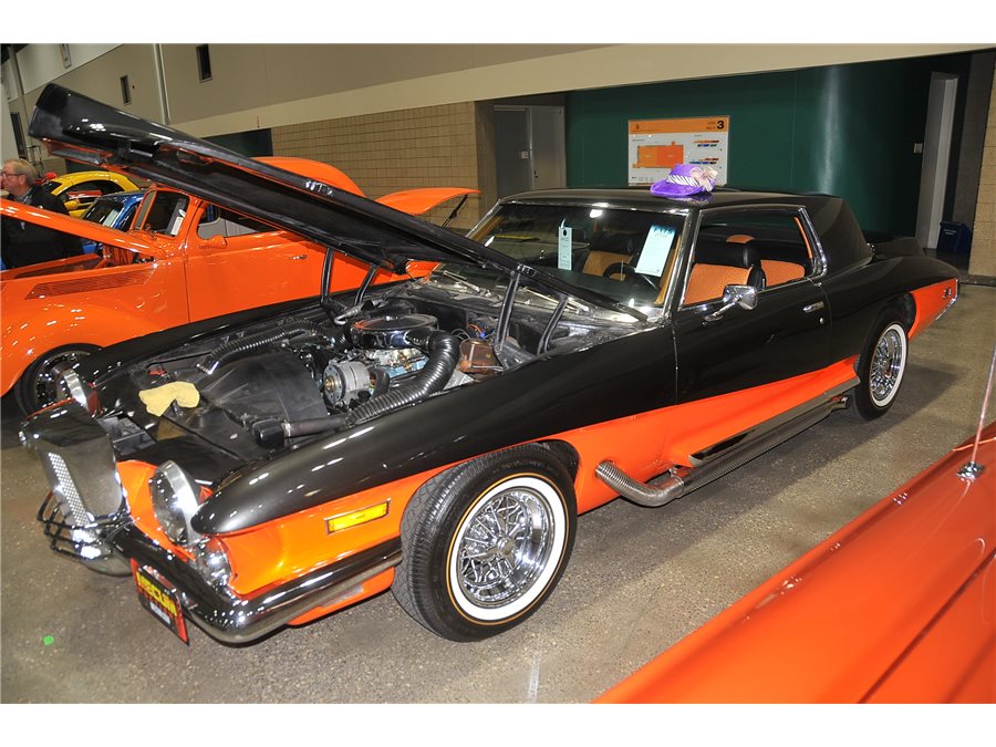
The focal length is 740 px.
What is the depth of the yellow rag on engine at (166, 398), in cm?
290.0
